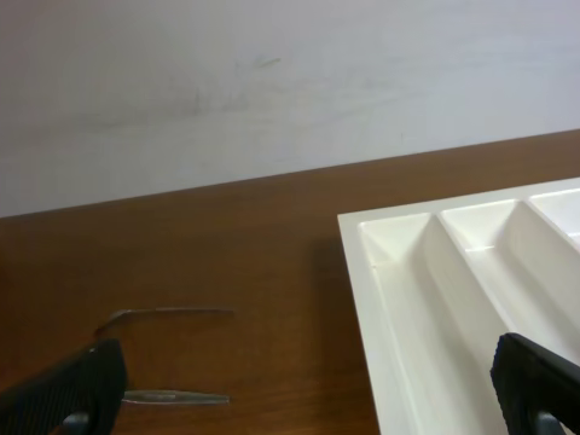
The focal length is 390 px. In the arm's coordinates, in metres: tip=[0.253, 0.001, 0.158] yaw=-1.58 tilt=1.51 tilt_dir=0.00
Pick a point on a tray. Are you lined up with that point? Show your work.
Tray: at (556, 261)
Spot straight below the gripper: below the image
Gap right in the image ≈ 0.180 m
Gap up in the image ≈ 0.190 m
Image right, in the arm's axes = (cos(yaw), sin(yaw)) = (cos(-1.58), sin(-1.58)) = (-0.009, -1.000)
Image up, in the arm's axes = (-sin(yaw), cos(yaw)) = (1.000, -0.009)
Move = gap right · image right + gap up · image up = 0.180 · (-0.009, -1.000) + 0.190 · (1.000, -0.009) = (0.188, -0.182) m
Target = tip + move = (0.253, 0.001) + (0.188, -0.182) = (0.441, -0.181) m
Distance to move = √(0.188² + (-0.182)²) = 0.262 m
Lined up (within 0.02 m)? 0.262 ≥ 0.02, so no
